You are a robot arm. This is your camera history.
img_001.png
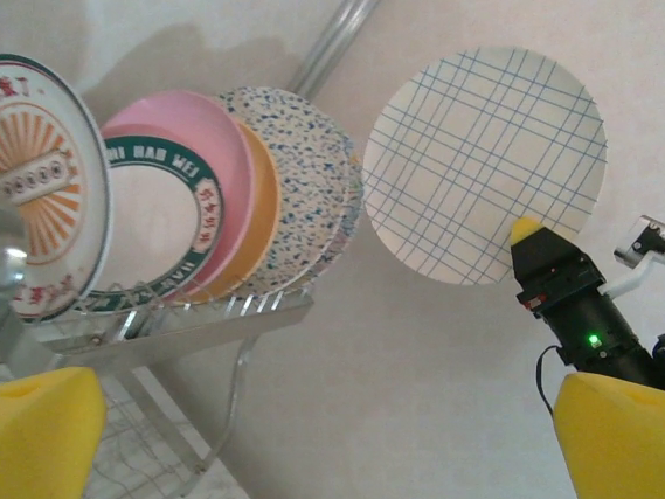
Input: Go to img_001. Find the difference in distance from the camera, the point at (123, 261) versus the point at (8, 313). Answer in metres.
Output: 0.131 metres.
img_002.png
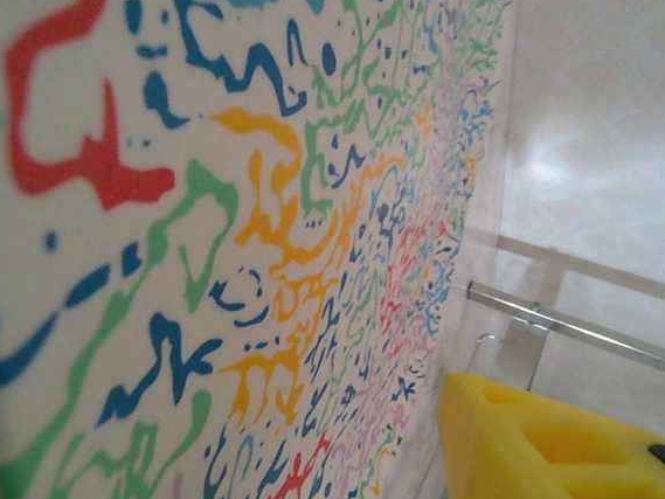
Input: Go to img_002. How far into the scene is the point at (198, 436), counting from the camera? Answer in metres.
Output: 0.081 metres.
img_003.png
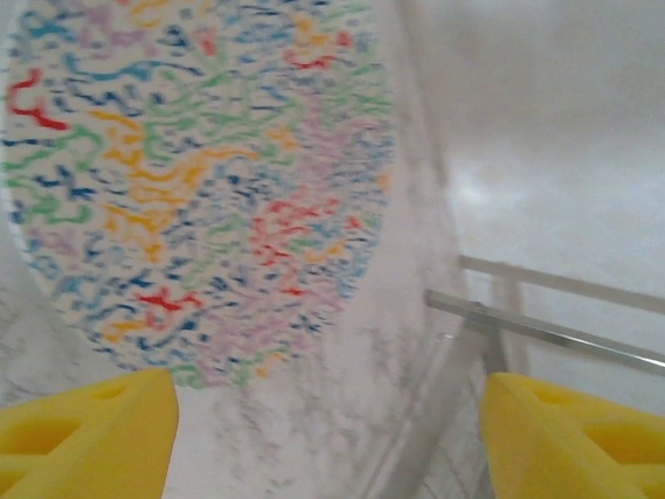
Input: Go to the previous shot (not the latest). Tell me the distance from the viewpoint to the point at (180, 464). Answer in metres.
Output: 0.074 metres.
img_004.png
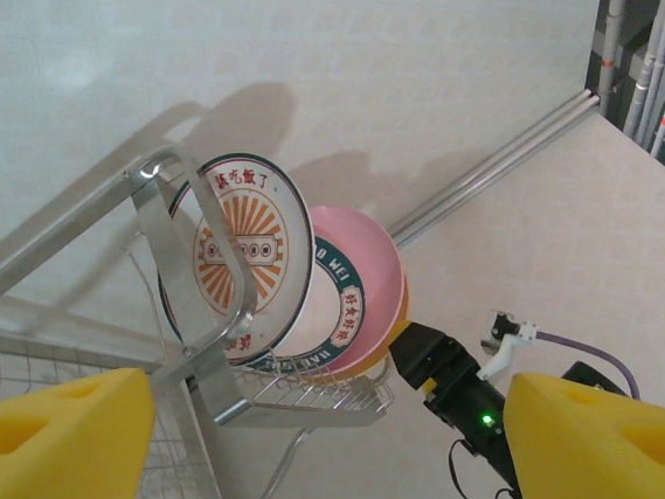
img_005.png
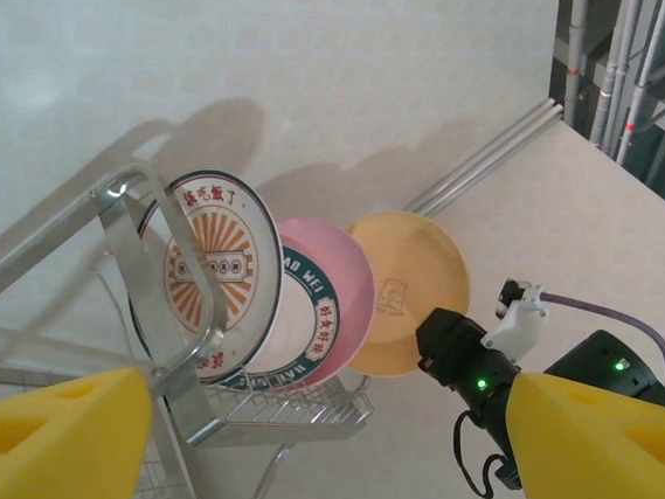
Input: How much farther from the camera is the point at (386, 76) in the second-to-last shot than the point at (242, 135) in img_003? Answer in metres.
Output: 0.334 metres.
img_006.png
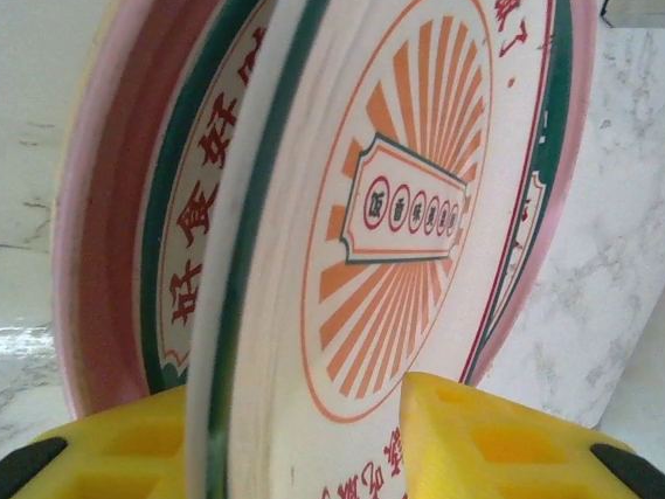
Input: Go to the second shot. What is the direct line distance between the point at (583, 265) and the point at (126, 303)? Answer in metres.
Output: 0.454 metres.
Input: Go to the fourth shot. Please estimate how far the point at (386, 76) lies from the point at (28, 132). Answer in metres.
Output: 0.397 metres.
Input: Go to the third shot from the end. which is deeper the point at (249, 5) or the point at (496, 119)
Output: The point at (496, 119).
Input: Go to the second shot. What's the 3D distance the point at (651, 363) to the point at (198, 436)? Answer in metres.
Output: 0.382 metres.
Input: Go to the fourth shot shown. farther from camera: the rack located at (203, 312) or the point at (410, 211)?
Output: The point at (410, 211).
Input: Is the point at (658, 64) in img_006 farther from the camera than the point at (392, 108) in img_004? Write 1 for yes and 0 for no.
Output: 0
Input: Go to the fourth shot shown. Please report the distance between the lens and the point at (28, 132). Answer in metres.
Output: 0.429 metres.
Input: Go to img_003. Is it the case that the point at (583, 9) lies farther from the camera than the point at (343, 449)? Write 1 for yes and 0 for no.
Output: 0
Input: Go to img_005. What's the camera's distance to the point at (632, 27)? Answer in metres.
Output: 2.278 metres.
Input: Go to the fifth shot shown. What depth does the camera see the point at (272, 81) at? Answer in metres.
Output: 0.508 metres.
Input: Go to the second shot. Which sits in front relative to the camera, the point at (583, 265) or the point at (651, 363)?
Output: The point at (651, 363).
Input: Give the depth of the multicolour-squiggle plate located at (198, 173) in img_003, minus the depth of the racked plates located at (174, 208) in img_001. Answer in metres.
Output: -0.195 metres.
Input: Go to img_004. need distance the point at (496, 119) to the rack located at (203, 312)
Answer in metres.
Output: 0.605 metres.
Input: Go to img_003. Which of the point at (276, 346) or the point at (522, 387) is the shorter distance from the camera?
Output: The point at (522, 387).
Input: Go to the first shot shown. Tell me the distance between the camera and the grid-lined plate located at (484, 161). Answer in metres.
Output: 0.484 metres.
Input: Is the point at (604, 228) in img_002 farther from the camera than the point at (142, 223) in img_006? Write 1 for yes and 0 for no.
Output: 1
